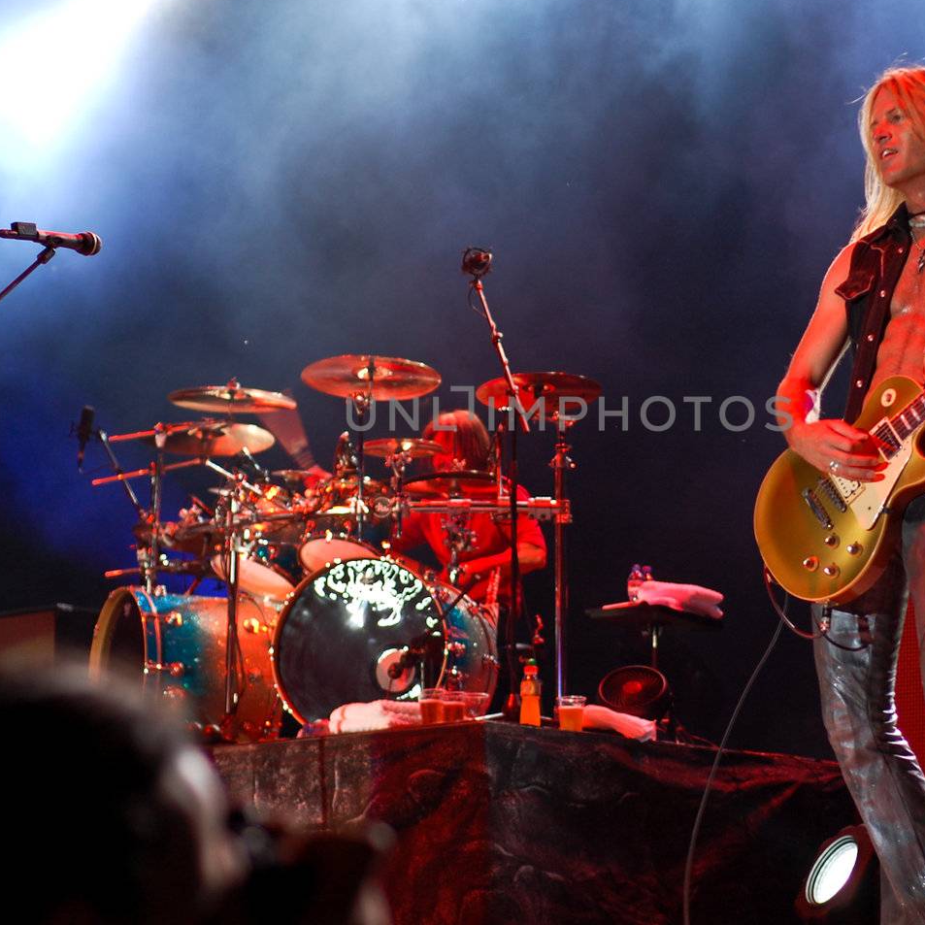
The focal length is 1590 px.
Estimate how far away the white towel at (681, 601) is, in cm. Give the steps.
Opposite edges: (629, 586), (720, 605)
True span ≈ 39.0 cm
Span in pixels = √((720 - 629)² + (605 - 586)²) = 93 px
Distance = focal length · true span / span in pixels = 1590 · 39.0 / 93 = 666.8 cm
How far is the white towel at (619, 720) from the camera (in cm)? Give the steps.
Opposite edges: (583, 715), (657, 731)
True span ≈ 25.1 cm
Span in pixels = √((657 - 583)² + (731 - 715)²) = 76 px
Distance = focal length · true span / span in pixels = 1590 · 25.1 / 76 = 525.1 cm
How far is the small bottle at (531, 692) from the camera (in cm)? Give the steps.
Opposite edges: (530, 658), (530, 726)
True span ≈ 21.3 cm
Span in pixels = 726 - 658 = 68 px
Distance = focal length · true span / span in pixels = 1590 · 21.3 / 68 = 498.0 cm
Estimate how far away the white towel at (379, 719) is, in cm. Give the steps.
Opposite edges: (327, 720), (419, 711)
True span ≈ 29.5 cm
Span in pixels = √((419 - 327)² + (720 - 711)²) = 92 px
Distance = focal length · true span / span in pixels = 1590 · 29.5 / 92 = 509.8 cm
